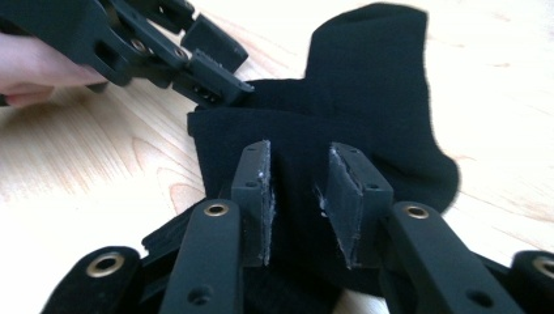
Q: Point to the sock. If something is missing from the image, reply "not visible".
A: 373,84
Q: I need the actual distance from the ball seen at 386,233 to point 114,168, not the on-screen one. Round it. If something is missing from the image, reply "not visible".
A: not visible
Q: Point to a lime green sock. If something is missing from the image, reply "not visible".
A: not visible
